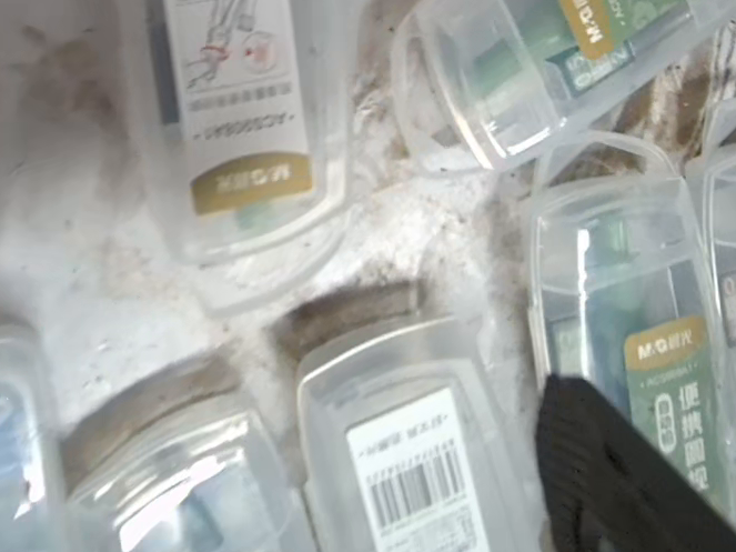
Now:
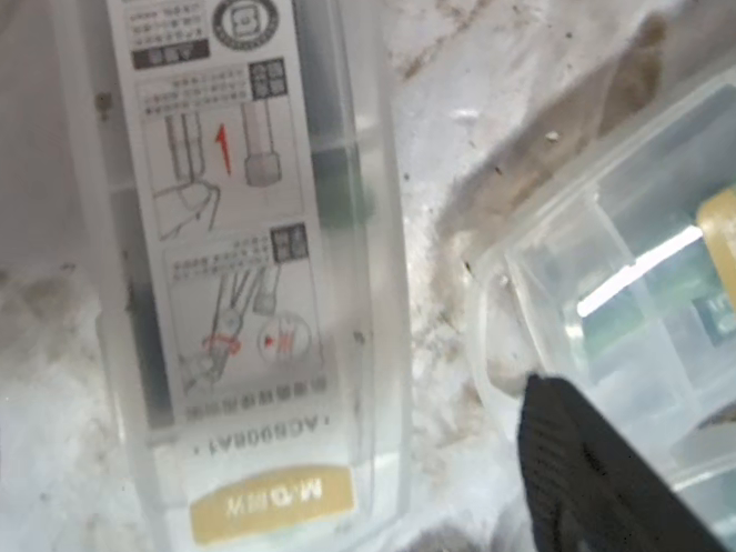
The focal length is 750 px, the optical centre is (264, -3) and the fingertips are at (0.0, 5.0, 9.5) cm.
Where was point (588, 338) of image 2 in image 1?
[481, 83]
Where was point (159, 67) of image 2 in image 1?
out of view
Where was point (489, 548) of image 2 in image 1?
[416, 280]
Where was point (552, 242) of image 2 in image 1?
[449, 0]
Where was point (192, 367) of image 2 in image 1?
[193, 70]
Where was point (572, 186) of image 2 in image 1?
out of view
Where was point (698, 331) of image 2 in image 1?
[561, 84]
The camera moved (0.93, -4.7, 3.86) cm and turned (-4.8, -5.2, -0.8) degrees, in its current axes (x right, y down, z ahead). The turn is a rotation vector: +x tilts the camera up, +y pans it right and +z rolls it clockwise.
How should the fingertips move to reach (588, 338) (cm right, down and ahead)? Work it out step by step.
In image 1: (481, 83)
Lens distortion: small
Corrected for the turn = (481, 83) rotated by (4.8, 5.2, 0.8) degrees = (555, 25)
Disparity in y = 25 − 338 = -313 px
Pixels from centre = 25 − (-3) = 28 px
Depth = (focal length × move down − pixels from centre × move ahead) ÷ disparity = (750 × (-4.7) − 28 × 3.86) ÷ (-313) = (-3525 − 108.08) ÷ (-313) = -3633.08 ÷ (-313) = 11.6 cm
Right of the camera ≈ 5.0 cm
Down from the camera ≈ 4.9 cm
Offset = (right, down, depth) − fingertips = (5.0, 4.9, 11.6) − (0.0, 5.0, 9.5) = (5.0, -0.1, 2.1) cm
Would closing now pinch that exact spot? no
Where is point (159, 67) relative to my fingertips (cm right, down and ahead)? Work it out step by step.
In image 1: out of view, so can't triangulate
Depth by eye ≈ 10.9 cm
Right of the camera = (x − centre x) × depth ÷ focal length = (159 − 264) × 10.9 ÷ 750 = -1.5 cm
Down from the camera = (y − centre y) × depth ÷ focal length = (67 − (-3)) × 10.9 ÷ 750 = 1.0 cm
Offset = (right, down, depth) − fingertips = (-1.5, 1.0, 10.9) − (0.0, 5.0, 9.5) = (-1.5, -4.0, 1.4) cm
Would closing now pinch that exact spot? no
